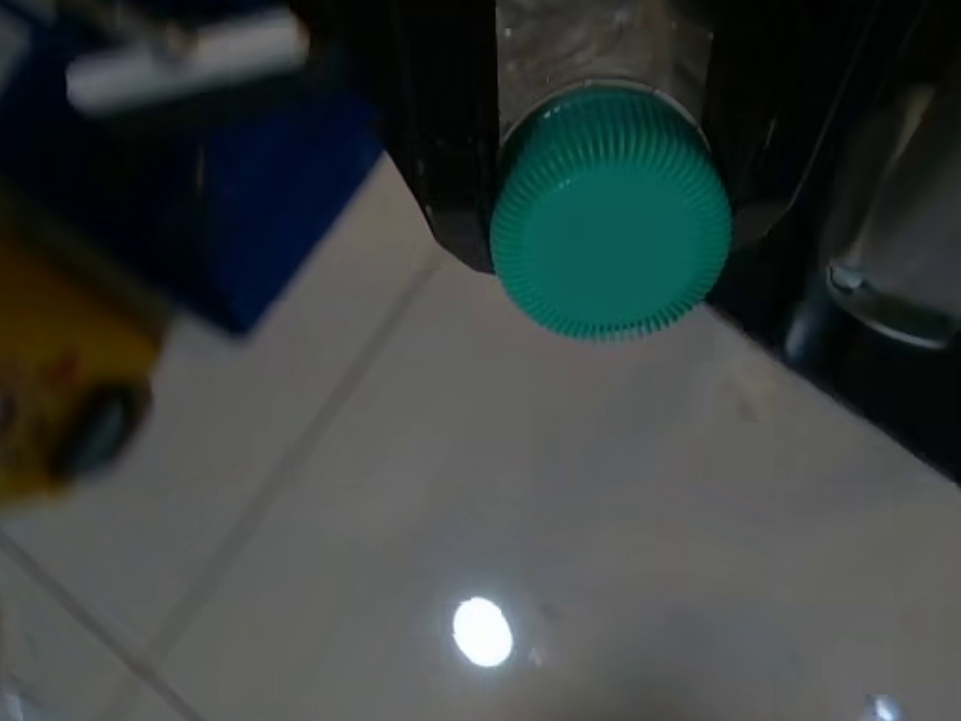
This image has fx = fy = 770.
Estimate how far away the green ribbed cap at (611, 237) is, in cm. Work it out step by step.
Physical size ≈ 2.9 cm
Endpoints: (611, 87), (611, 337)
Size in pixels = 337 - 87 = 250 px
Distance = focal length * physical size / size in pixels = 770 * 2.9 / 250 = 8.9 cm
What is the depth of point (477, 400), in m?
0.488
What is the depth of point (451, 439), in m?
0.489
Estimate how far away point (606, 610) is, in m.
0.469
